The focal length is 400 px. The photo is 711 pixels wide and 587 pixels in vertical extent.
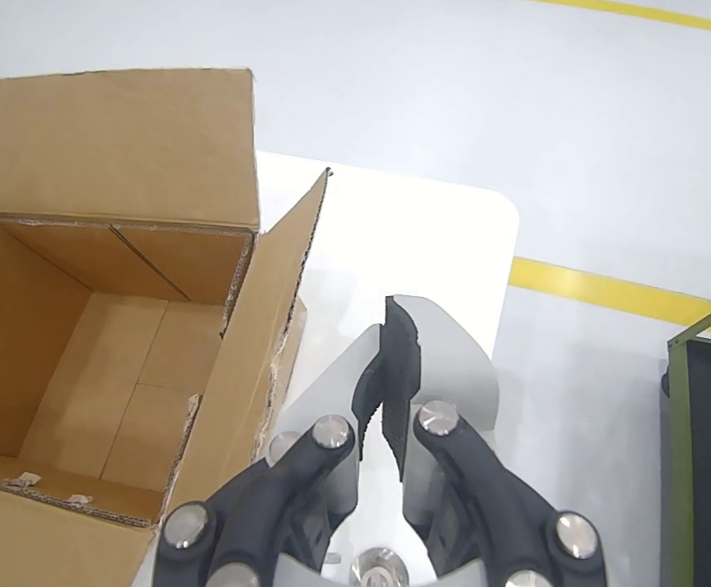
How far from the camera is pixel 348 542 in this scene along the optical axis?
0.371 metres

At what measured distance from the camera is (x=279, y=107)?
160.5 centimetres

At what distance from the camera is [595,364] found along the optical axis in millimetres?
976

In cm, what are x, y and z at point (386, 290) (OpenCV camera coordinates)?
(3.6, -0.2, 49.1)

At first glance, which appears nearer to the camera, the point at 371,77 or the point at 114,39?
the point at 371,77

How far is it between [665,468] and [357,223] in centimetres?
94.5

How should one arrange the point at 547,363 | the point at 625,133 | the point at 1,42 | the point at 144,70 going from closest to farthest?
1. the point at 144,70
2. the point at 547,363
3. the point at 625,133
4. the point at 1,42

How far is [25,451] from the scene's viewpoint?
17.93 inches

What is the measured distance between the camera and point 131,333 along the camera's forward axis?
50.8cm

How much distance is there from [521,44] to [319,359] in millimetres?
1726

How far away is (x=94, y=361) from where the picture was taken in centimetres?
49.8

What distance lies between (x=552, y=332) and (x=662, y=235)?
1.642ft

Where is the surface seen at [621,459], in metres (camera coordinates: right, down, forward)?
(0.641, 0.402, 0.860)

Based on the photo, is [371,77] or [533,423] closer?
[533,423]

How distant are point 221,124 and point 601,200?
1257mm

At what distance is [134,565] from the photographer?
228 millimetres

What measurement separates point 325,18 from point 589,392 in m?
1.874

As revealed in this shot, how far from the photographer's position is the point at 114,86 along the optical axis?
1.105 ft

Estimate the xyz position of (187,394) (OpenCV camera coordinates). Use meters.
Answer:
(-0.194, 0.116, 0.461)

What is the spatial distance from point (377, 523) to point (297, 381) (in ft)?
0.579

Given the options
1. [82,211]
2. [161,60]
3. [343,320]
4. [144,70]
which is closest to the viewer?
[144,70]

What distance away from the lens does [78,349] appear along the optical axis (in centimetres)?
50.8

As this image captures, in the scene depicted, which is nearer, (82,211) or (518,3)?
(82,211)
